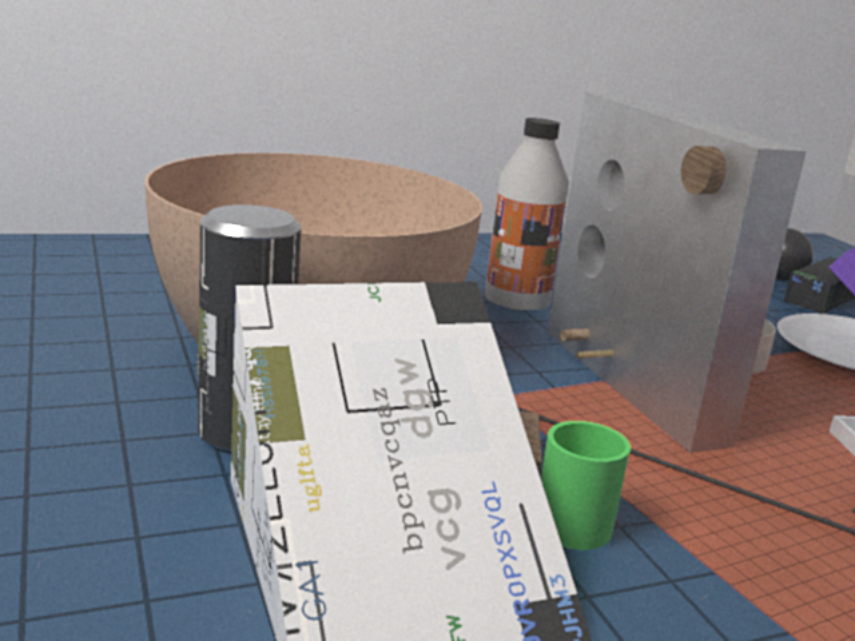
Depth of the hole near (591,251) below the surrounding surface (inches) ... 0.8
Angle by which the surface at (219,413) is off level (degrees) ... 90
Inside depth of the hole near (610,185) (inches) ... 0.4
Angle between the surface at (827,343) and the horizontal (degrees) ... 0
